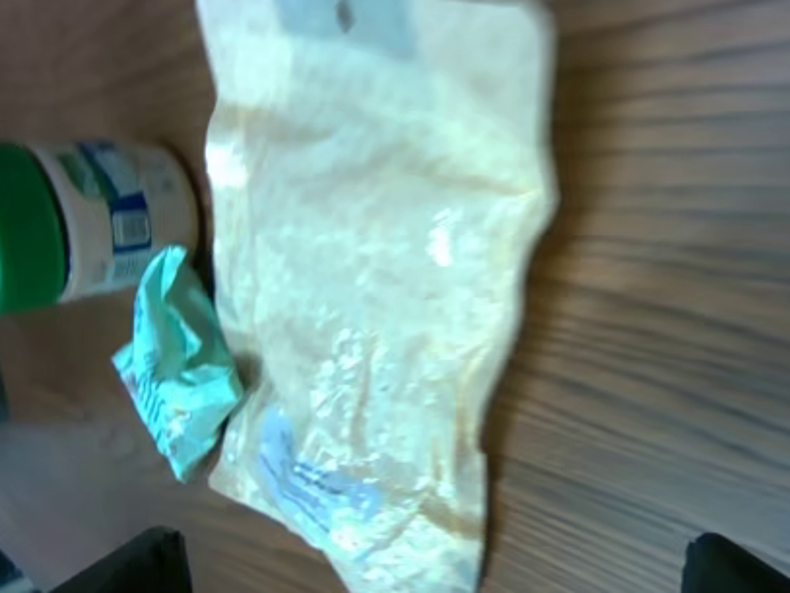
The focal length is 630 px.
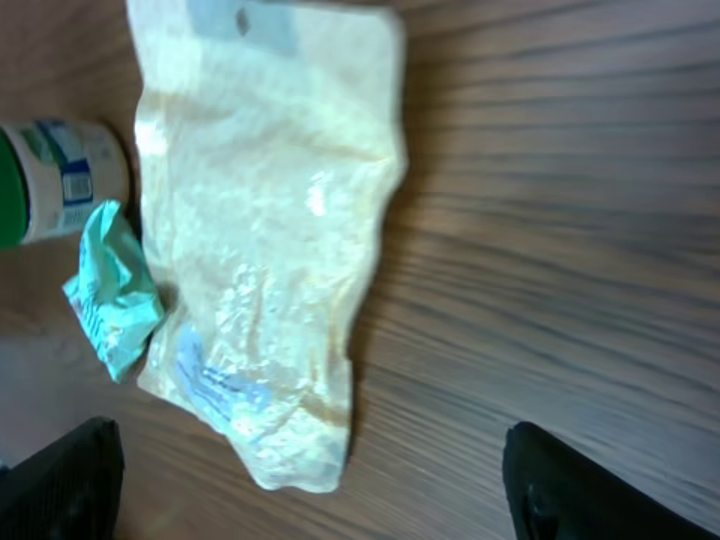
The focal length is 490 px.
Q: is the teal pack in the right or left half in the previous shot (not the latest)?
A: left
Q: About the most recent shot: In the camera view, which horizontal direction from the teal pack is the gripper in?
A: right
